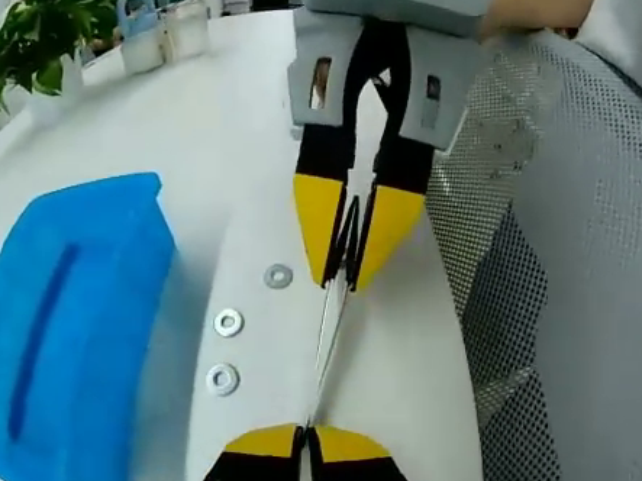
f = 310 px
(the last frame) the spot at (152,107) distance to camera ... 344 mm.
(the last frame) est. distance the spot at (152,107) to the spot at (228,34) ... 541 mm.
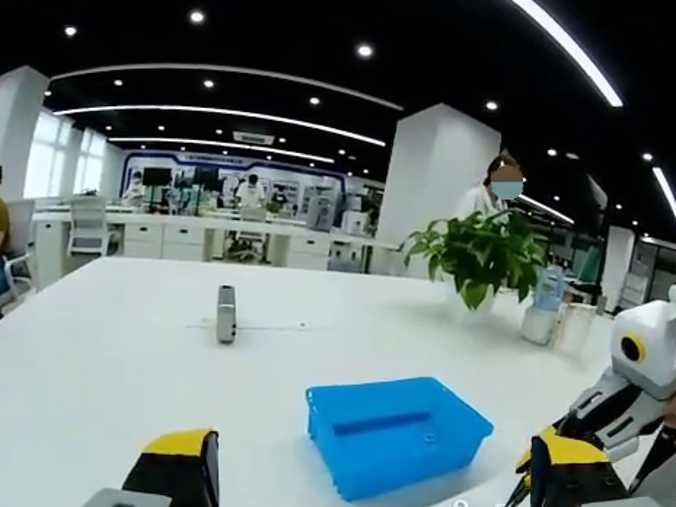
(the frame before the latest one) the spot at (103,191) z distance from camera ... 149 mm.
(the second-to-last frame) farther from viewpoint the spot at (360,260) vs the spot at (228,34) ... The spot at (228,34).
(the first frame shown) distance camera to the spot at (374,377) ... 130 mm.
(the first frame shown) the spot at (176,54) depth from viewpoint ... 480 mm.
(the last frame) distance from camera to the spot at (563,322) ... 584 mm.
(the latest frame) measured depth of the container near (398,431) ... 304 mm.
